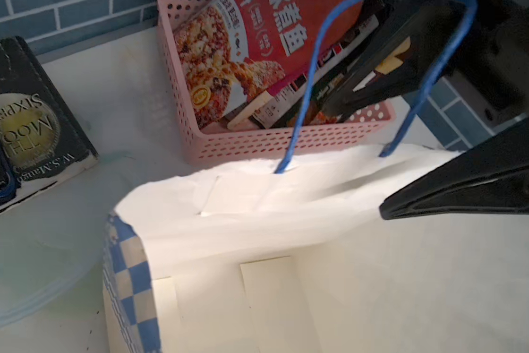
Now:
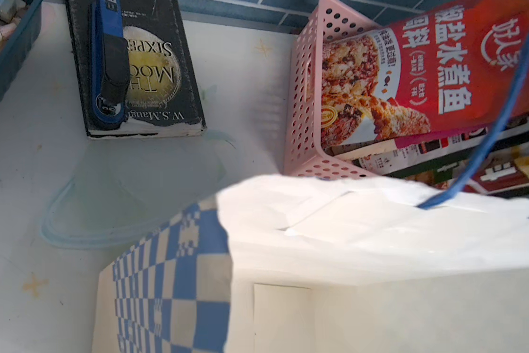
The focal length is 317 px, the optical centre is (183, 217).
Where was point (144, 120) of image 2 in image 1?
[37, 177]
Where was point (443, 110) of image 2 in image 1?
[289, 52]
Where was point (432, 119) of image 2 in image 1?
[284, 63]
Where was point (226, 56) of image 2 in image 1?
[98, 78]
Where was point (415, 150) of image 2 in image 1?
[289, 90]
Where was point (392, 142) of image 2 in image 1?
[266, 94]
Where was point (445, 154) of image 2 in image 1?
[313, 84]
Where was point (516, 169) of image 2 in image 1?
[375, 72]
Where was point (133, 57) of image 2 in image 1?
[7, 124]
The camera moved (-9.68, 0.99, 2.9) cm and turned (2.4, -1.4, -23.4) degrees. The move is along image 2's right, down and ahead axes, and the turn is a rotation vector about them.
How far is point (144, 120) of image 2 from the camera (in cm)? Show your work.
In image 1: (37, 177)
Lens distortion: small, but non-square pixels can throw off triangulation
Depth ~ 37.8 cm
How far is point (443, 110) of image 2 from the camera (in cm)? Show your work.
In image 1: (289, 52)
Lens distortion: small, but non-square pixels can throw off triangulation
Depth ~ 37.1 cm
